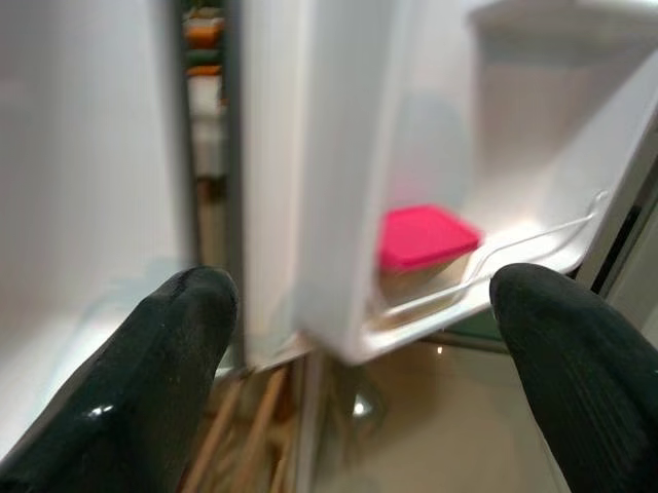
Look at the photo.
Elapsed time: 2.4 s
**Question:** From where the camera is, is the point at [184, 22] the more distant one compared to the point at [578, 235]? Write 1 for yes and 0 for no.
**Answer:** 0

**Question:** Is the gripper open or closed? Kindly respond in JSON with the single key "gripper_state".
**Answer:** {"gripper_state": "open"}

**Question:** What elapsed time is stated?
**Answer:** The stated elapsed time is 2.4 s.

**Question:** In this image, is the pink-lidded container at [427, 236] over 0.53 m away from the camera? Write 1 for yes and 0 for no.
**Answer:** 0

**Question:** Camera distance of the point at [476, 54]? Report lengths in metres.
**Answer:** 0.264

**Question:** Find the difference in distance from the camera, the point at [596, 89] versus the point at [156, 222]. Report lengths in metres.
**Answer:** 0.107

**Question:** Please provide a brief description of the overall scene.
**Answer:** The photo shows the white interior of what appears to be an open refrigerator door, with a pink-lidded container resting on a shelf behind a white wire rail. Two dark gripper fingers extend into view from the lower left and lower right. A shiny floor and some brown poles are visible below, and the image is somewhat blurred.

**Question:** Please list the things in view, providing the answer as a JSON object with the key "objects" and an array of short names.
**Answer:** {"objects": ["container with a pink lid", "white door shelf", "white wire rail", "glossy tiled floor", "brown wooden poles", "black gripper fingers"]}

